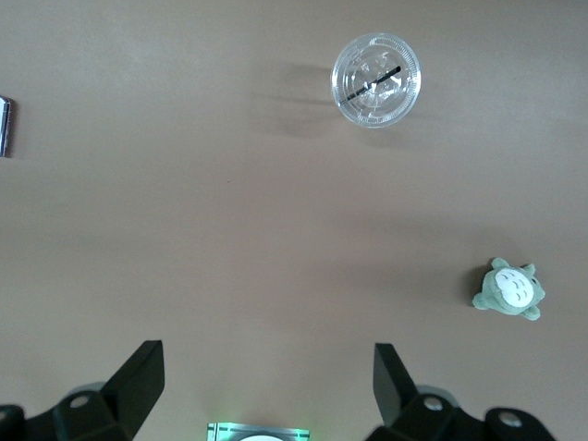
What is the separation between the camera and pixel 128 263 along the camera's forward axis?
0.583 metres

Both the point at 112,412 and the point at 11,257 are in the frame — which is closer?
the point at 112,412

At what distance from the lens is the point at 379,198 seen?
56.6cm

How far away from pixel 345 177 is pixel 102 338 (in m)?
0.498

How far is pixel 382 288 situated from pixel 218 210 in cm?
30.2

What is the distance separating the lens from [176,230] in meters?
0.571

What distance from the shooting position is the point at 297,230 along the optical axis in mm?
576

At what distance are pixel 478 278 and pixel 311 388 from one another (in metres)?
0.355

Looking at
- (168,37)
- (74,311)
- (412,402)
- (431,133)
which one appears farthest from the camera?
(74,311)

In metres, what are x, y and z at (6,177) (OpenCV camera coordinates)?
(-0.439, -0.065, 0.544)

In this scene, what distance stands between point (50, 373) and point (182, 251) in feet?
1.112

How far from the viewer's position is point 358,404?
663 millimetres

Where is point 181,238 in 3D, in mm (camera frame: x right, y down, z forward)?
(-180, 28, 575)

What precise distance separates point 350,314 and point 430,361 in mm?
178

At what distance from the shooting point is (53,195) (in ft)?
1.812

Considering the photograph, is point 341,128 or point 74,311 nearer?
point 341,128

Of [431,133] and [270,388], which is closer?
[431,133]

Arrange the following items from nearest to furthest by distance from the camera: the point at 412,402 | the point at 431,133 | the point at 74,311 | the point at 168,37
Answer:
the point at 412,402 < the point at 168,37 < the point at 431,133 < the point at 74,311

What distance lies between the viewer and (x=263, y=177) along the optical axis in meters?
0.553

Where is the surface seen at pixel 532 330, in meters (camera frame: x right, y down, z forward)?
(0.429, 0.198, 0.633)

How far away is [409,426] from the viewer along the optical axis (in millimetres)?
94

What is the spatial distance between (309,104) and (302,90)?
0.022 m

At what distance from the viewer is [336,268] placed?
594 mm
